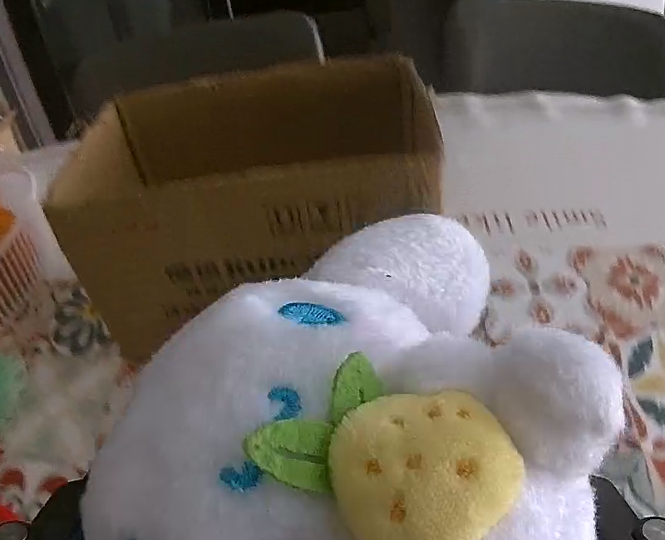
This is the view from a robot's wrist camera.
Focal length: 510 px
Locate the white plush toy with one point. Answer: <366, 464>
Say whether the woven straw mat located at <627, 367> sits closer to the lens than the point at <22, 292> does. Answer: I'd need a view that shows the woven straw mat, and this one doesn't.
What's the range from the camera to the point at <267, 189>? Reply in plain English. Answer: That's 0.255 m.
